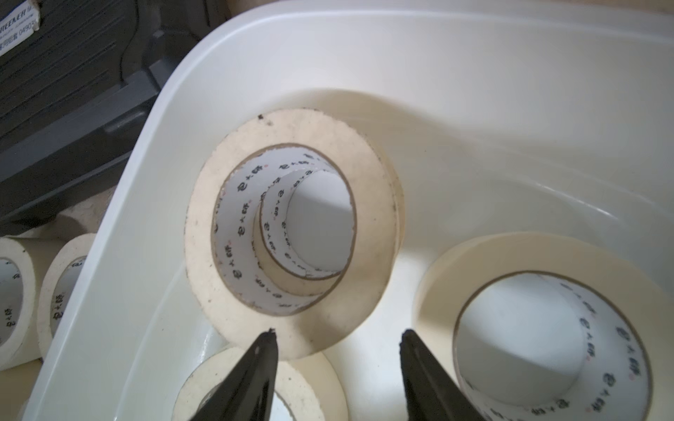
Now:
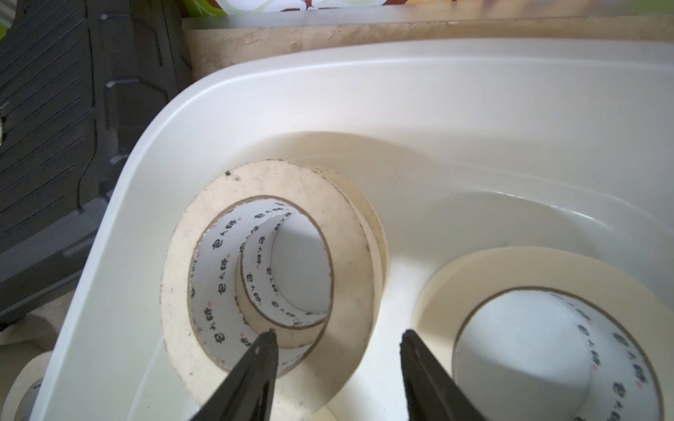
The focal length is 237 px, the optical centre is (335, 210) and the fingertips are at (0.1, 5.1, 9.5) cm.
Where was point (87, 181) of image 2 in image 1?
[130, 55]
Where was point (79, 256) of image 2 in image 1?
[122, 134]
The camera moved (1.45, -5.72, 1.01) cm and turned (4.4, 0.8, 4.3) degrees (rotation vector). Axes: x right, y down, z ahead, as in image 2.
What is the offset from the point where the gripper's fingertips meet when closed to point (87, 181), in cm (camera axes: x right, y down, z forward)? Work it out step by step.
Match in image 1: (130, 55)
Lens distortion: small, but non-square pixels can throw off triangulation
Estimated depth ≈ 15.5 cm
Right of the camera = (x - centre x) · depth / focal length = (87 - 335) · 15.5 / 237 = -16.2 cm
Down from the camera = (y - centre y) · depth / focal length = (181 - 210) · 15.5 / 237 = -1.9 cm
From the fingertips = (right, down, depth) - fingertips = (-16.2, -1.9, 15.5) - (0.1, 5.1, 9.5) = (-16.3, -7.0, 6.0) cm
Would the fingertips close on that exact spot? no
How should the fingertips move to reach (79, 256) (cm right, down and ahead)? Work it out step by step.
Match in image 1: (122, 134)
Lens distortion: small, but non-square pixels can throw off triangulation
Estimated depth ≈ 17.1 cm
Right of the camera ≈ -18.5 cm
Down from the camera ≈ 3.1 cm
From the fingertips = (right, down, depth) - fingertips = (-18.5, 3.1, 17.1) - (0.1, 5.1, 9.5) = (-18.6, -2.0, 7.6) cm
Would the fingertips close on that exact spot? no
